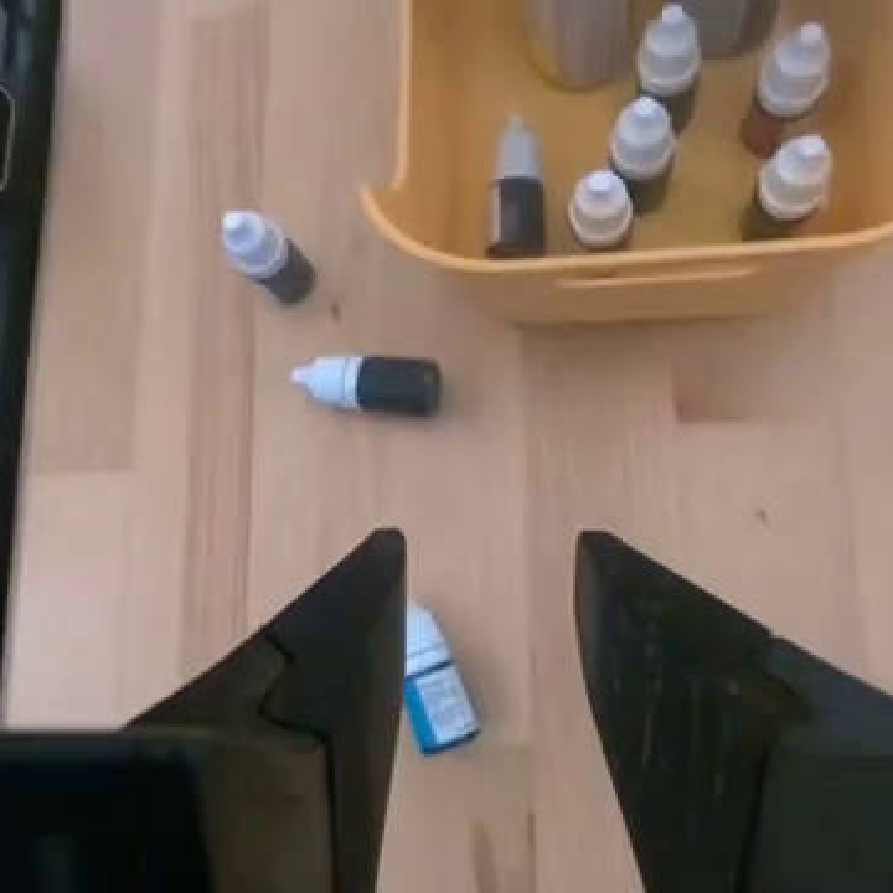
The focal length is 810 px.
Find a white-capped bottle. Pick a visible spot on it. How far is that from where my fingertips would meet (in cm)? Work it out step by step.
Where the fingertips would meet: at (502, 583), depth ~ 10.9 cm
White-capped bottle: at (797, 174), depth ~ 21.2 cm
Ahead = object depth - fingertip depth = 21.2 - 10.9 = 10.3 cm
Right of the fingertips ~ 8.9 cm
Down from the fingertips ~ -9.0 cm
Distance = sqrt(ahead**2 + right**2 + down**2) = sqrt(10.3**2 + 8.9**2 + (-9.0)**2) = 16.3 cm
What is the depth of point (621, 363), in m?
0.258
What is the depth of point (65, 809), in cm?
3.5
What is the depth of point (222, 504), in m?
0.279
